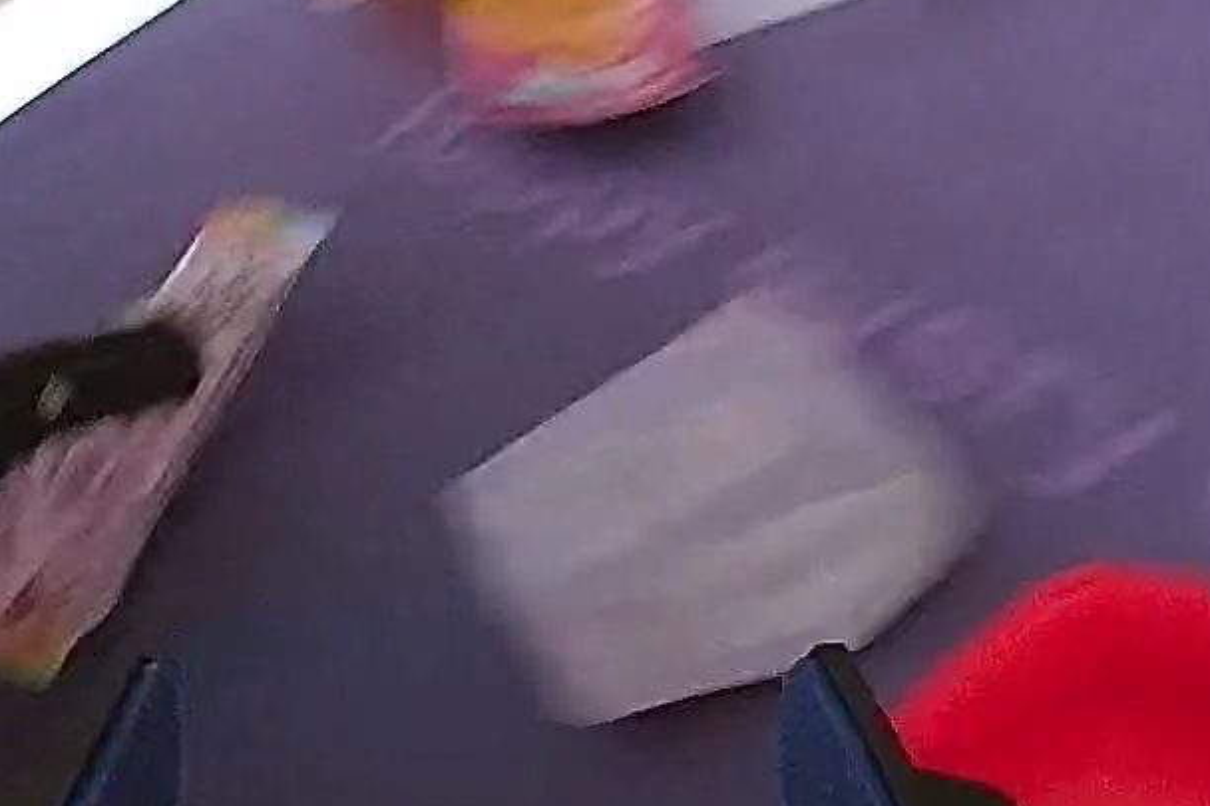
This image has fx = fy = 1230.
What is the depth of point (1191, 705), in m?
0.146
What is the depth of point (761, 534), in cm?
21.0
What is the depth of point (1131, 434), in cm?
19.6
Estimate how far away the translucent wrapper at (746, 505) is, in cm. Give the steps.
Real size ≈ 8.4 cm
Opposite edges: (521, 654), (904, 401)
Apparent size = √((904 - 521)² + (654 - 401)²) = 459 px
Distance from the camera = focal length · real size / apparent size = 1230 · 8.4 / 459 = 22.5 cm
